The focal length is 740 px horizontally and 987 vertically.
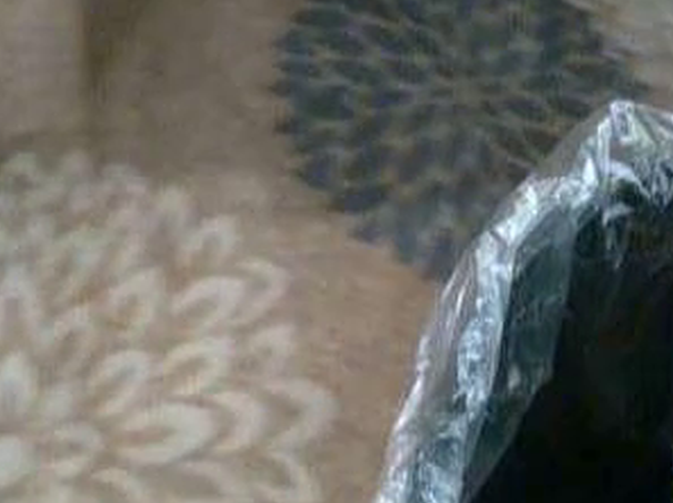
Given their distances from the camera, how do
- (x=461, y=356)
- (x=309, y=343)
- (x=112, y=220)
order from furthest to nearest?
1. (x=112, y=220)
2. (x=309, y=343)
3. (x=461, y=356)

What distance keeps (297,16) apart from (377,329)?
0.938 ft

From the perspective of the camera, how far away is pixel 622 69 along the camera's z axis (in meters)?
0.738

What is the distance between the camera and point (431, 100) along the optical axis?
69.3 cm

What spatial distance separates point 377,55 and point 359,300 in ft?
0.731

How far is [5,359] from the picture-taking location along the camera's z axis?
52.4cm

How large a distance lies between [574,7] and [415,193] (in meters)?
0.276

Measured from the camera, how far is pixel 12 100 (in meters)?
0.651

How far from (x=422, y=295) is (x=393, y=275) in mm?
27

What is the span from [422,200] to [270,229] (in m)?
0.132

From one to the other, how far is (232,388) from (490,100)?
332mm

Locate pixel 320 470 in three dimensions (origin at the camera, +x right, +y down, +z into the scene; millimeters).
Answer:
(-11, 113, 499)

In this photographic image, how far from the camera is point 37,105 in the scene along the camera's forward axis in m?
0.651

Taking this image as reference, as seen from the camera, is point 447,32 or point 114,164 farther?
point 447,32

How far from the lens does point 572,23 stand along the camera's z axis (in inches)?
30.23

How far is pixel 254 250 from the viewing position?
59.0 cm

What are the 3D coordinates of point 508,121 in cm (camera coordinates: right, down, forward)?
(15.9, -8.9, 68.7)

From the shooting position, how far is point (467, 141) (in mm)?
672

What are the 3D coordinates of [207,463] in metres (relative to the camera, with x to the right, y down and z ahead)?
(-0.089, 0.109, 0.495)

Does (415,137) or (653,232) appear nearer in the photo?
(653,232)

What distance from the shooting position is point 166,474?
0.489 m

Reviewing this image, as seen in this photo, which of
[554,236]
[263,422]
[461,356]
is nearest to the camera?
[461,356]

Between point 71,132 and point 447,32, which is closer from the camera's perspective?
point 71,132
